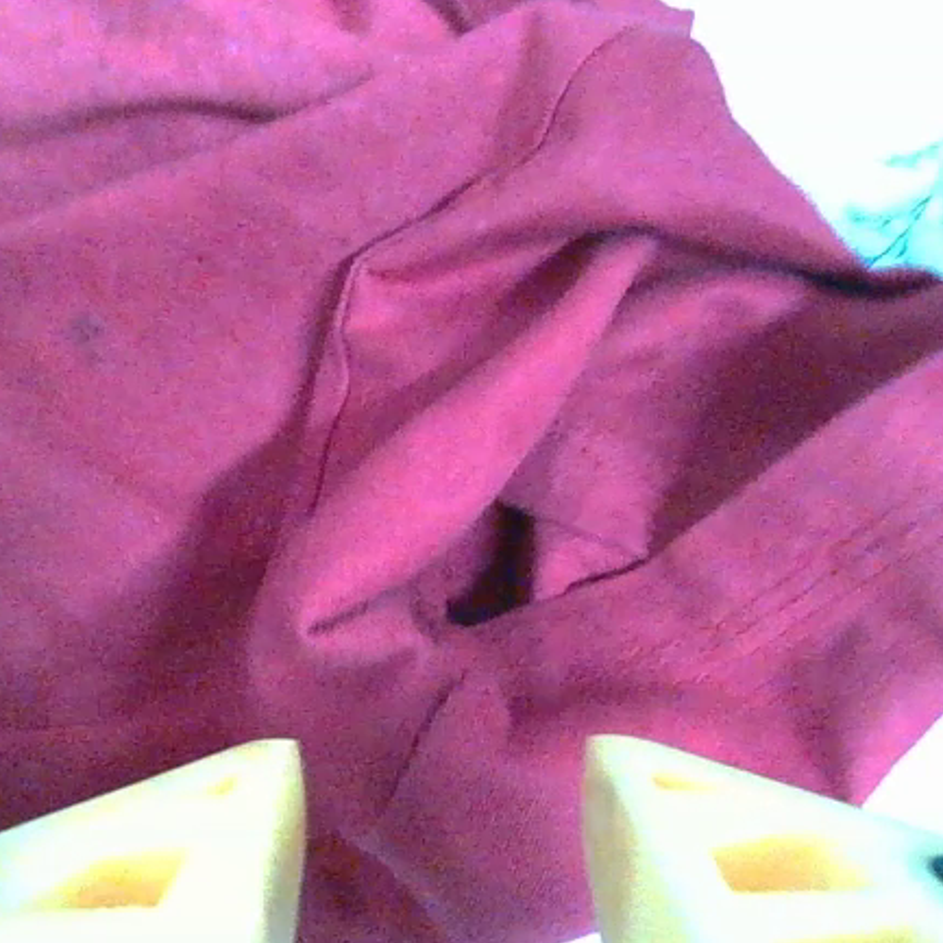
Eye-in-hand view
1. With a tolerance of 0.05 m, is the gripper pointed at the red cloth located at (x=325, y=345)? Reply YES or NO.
YES
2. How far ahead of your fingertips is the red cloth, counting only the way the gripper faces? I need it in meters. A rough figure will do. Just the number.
0.10
